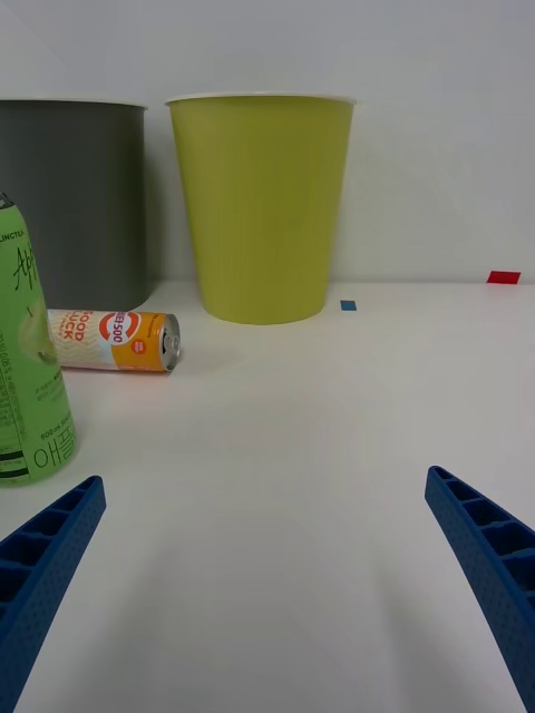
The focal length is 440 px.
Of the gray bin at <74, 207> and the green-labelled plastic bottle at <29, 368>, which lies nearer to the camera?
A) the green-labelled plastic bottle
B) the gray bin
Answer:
A) the green-labelled plastic bottle
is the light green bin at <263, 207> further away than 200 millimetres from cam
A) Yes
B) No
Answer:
A) Yes
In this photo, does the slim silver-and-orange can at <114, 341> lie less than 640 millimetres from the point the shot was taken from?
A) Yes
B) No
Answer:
A) Yes
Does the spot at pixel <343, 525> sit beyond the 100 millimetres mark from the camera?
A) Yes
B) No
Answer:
A) Yes
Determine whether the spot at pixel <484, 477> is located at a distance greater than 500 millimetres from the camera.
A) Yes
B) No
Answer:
B) No
